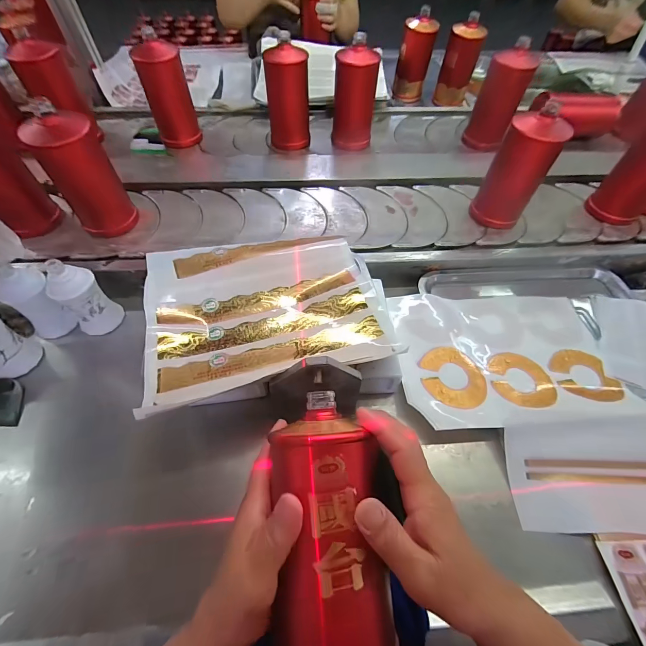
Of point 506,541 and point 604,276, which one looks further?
point 604,276

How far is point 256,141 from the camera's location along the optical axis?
2.403 ft

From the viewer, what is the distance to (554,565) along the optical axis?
33.1 cm

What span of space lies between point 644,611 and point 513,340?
11.83 inches

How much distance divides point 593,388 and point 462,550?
0.35 meters

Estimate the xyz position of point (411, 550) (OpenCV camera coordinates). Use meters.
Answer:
(0.055, 0.141, 0.200)

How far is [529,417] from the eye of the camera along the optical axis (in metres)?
0.39

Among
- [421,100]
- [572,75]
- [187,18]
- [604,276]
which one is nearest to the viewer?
[604,276]

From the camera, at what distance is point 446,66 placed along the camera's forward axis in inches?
33.85

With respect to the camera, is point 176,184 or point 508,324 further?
point 176,184

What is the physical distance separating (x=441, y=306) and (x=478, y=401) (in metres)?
0.17

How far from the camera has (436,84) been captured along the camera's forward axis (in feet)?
2.97

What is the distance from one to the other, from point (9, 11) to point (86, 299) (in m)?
0.90

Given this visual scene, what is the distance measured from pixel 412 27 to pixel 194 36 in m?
1.49

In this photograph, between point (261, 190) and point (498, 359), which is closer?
point (498, 359)

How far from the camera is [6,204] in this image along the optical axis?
19.61 inches

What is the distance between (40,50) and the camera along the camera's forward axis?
0.59 metres

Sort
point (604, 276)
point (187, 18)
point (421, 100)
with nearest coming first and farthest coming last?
point (604, 276)
point (421, 100)
point (187, 18)

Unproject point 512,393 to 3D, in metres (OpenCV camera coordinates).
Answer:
(0.247, 0.092, 0.421)

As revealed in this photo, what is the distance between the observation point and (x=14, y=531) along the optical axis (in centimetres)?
36.5

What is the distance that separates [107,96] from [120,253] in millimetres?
523

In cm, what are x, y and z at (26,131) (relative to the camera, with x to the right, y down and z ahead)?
(-39.4, -25.5, 43.0)

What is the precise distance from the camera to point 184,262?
0.48m
